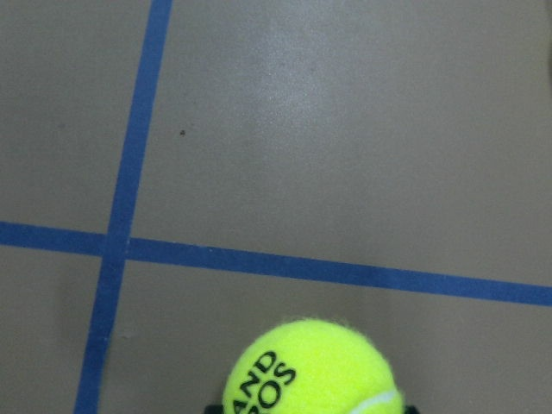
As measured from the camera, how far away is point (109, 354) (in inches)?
6.72

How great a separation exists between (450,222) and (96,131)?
0.178 metres

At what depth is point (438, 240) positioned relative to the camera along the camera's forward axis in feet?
0.656

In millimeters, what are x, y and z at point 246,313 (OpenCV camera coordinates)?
(-14, 49, 181)

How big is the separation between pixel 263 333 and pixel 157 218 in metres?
0.071

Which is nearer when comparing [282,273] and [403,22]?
[282,273]

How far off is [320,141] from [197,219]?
7.1 centimetres

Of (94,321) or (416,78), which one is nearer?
(94,321)

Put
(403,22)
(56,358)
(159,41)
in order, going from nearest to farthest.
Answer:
1. (56,358)
2. (159,41)
3. (403,22)

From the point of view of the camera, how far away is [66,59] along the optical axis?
0.186 metres

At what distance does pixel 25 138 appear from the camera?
0.178 meters

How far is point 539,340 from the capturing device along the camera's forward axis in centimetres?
20.0

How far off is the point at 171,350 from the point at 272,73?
0.139 meters

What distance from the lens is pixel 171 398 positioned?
0.172m

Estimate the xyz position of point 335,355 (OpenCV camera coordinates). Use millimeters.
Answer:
(20, 51, 134)

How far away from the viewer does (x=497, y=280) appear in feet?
0.660

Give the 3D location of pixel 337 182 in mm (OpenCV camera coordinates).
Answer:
(30, -11, 197)

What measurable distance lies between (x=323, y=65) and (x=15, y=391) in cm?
20.3

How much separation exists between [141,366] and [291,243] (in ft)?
0.278

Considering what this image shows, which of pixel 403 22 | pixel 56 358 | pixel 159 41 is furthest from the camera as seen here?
pixel 403 22

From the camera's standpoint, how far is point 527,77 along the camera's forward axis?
8.72 inches

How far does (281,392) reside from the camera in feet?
0.422

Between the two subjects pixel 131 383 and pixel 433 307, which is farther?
pixel 433 307
